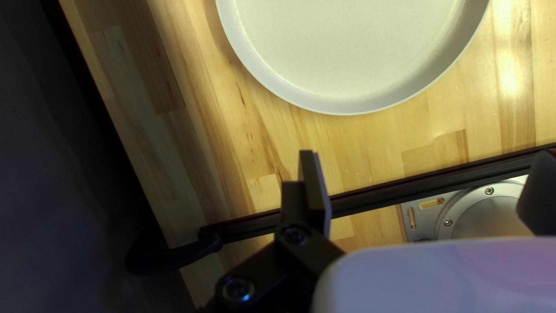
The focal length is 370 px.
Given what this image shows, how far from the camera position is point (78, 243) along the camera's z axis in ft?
1.343

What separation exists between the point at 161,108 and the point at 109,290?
0.223 m

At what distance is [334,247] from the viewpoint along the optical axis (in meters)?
0.098

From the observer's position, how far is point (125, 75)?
1.260ft

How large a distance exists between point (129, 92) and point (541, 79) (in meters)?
0.420

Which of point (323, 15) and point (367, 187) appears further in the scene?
point (367, 187)

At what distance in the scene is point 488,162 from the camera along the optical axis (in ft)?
1.344

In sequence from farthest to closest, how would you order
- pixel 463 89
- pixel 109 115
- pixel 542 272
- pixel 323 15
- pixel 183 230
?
pixel 183 230 → pixel 109 115 → pixel 463 89 → pixel 323 15 → pixel 542 272

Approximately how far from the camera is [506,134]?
1.319 feet

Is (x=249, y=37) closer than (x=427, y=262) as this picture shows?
No

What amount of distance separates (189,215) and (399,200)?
0.243 metres

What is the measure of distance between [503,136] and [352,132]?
159 millimetres

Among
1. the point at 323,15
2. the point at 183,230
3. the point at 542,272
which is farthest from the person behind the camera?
the point at 183,230

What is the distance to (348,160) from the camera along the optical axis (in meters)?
0.413

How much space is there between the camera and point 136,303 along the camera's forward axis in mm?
460

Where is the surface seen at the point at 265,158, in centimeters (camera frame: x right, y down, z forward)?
(-1.5, 0.3, 41.3)

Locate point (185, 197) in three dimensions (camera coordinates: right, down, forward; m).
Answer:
(-0.108, 0.048, 0.430)

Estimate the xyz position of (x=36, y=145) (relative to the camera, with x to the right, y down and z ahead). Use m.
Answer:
(-0.265, -0.012, 0.403)

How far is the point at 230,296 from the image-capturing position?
0.298 feet

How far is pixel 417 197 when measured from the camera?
16.49 inches

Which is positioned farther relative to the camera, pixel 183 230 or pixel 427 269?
pixel 183 230

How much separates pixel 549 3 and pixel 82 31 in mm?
448

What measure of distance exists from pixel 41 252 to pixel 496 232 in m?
0.447
